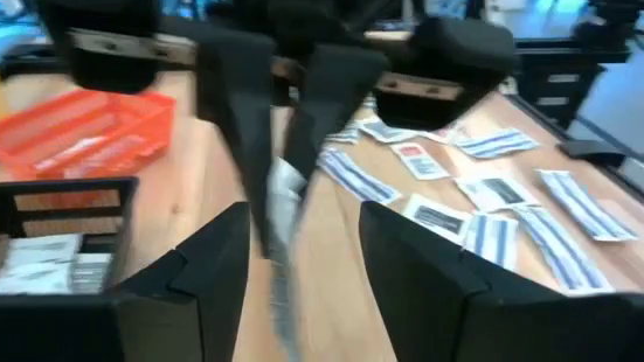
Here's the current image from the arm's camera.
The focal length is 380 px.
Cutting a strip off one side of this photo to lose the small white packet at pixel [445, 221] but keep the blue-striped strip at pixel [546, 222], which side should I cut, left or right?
Left

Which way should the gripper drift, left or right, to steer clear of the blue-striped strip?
Left

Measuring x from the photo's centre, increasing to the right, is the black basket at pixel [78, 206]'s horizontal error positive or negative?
Negative

